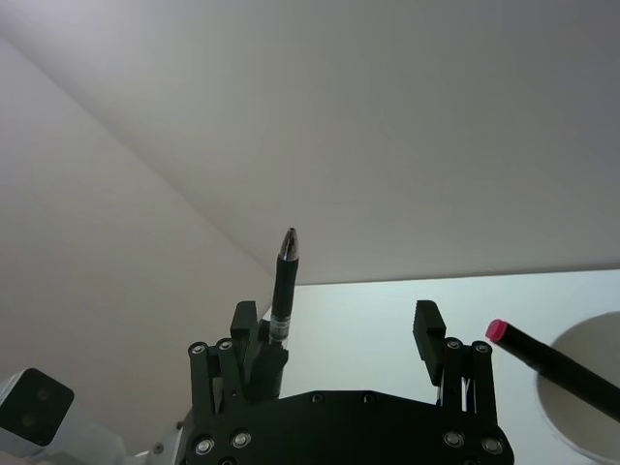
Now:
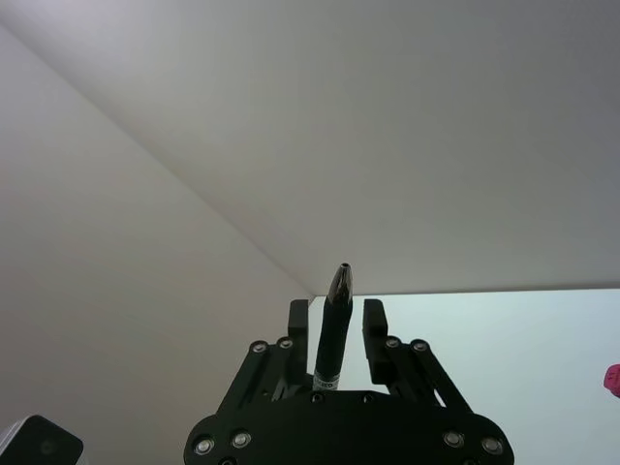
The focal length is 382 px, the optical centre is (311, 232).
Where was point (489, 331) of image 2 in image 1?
hidden
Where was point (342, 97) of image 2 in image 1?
[306, 100]
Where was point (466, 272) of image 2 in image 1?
[416, 259]
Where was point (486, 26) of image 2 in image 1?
[421, 49]
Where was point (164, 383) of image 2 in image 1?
[136, 365]
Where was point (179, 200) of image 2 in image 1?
[153, 189]
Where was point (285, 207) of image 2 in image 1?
[255, 198]
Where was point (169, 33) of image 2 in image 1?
[147, 32]
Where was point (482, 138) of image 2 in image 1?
[423, 141]
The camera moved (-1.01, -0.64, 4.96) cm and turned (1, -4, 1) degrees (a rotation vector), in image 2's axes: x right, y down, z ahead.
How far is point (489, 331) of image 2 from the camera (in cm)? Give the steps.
Same point in image 1: hidden, so can't triangulate
Depth by eye ≈ 45.5 cm
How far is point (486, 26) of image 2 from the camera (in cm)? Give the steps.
Same point in image 1: (421, 49)
Lens distortion: small
With the camera's turn undone = (421, 49) rotated by (-1, 4, -1) degrees = (446, 51)
Shift in x = 446 - 486 = -40 px
Pixels from centre = 446 - 311 = 135 px
Depth = (focal length × move right - pixels from centre × move ahead) / shift = (382 × (-1.01) - 135 × 4.96) / (-40) = (-385.82 - 669.6) / (-40) = -1055.42 / (-40) = 26.4 cm
